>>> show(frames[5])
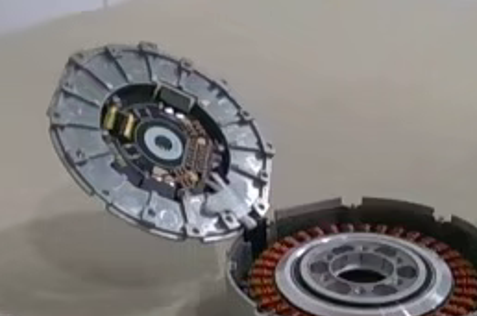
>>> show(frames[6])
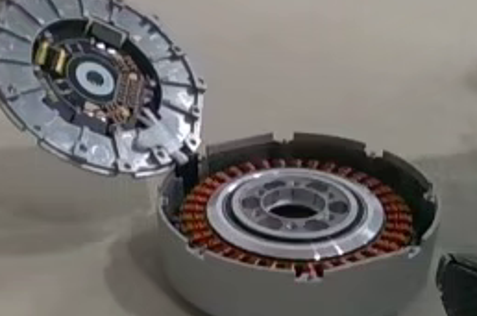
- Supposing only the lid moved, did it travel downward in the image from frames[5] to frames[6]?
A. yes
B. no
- B
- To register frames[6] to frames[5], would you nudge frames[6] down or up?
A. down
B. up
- A
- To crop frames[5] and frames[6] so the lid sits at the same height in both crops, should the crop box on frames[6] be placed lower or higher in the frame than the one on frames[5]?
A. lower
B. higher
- B
